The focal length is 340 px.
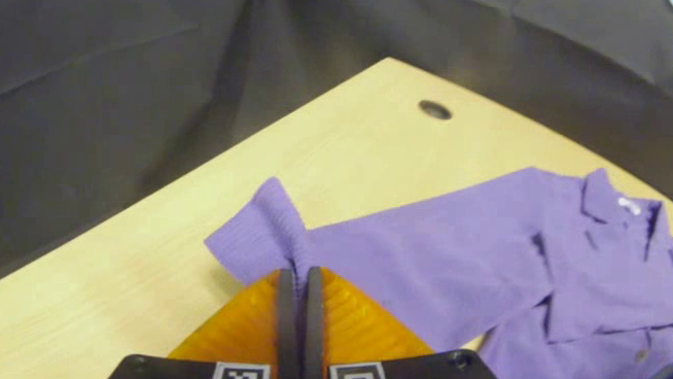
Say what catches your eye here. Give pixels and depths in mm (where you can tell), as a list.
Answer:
- purple button-front knitted garment [567, 291]
- pale wooden table [125, 291]: 199 mm

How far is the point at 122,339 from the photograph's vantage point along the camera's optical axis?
17.1 centimetres

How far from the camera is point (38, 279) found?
0.17m

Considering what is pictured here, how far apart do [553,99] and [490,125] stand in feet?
0.55

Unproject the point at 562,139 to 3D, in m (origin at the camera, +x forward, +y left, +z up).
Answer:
(0.541, -0.456, 0.087)

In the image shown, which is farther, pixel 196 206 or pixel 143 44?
pixel 143 44

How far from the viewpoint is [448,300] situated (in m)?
0.26

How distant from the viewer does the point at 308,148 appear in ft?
1.24

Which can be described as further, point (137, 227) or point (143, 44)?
point (143, 44)

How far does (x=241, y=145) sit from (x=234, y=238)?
0.617ft

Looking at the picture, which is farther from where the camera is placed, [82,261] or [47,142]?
[47,142]

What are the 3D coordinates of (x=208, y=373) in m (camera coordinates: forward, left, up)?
(0.073, 0.032, -0.060)

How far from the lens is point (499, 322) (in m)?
0.24

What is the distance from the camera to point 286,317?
4.50 inches

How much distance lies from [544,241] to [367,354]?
308mm

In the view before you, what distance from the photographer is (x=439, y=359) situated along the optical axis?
0.273 feet

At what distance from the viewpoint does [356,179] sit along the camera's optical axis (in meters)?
0.35

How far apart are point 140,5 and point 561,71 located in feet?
2.81
